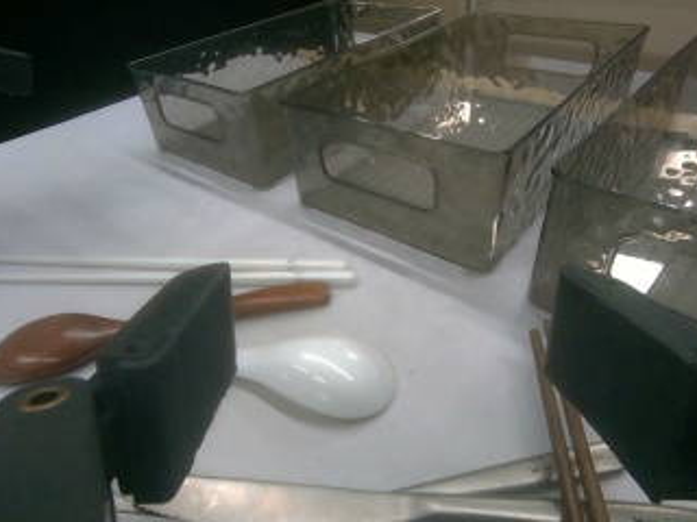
The picture puts the white ceramic spoon at (323,377) at a depth of 21.9 centimeters.
In the real world, the longest dimension of the white ceramic spoon at (323,377) is about 7.0 centimeters.
Seen from the camera, the wooden spoon at (59,338) lies at a depth of 23.9 centimeters.
